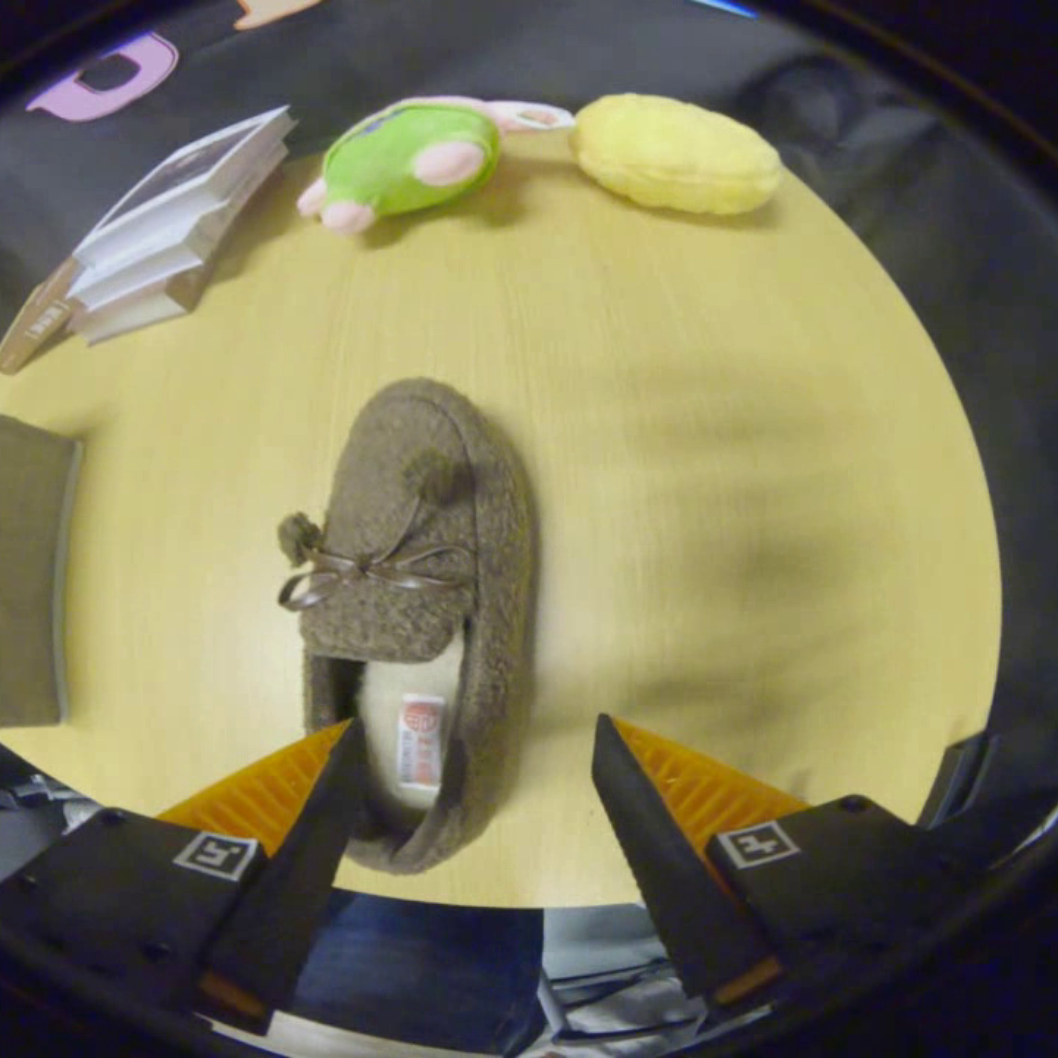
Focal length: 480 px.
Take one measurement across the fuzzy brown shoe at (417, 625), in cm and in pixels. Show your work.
Physical size ≈ 8.8 cm
Endpoints: (301, 625), (526, 625)
Size in the image = 526 − 301 = 225 px
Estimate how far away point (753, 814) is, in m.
0.078
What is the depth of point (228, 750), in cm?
23.7
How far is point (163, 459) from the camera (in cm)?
29.3
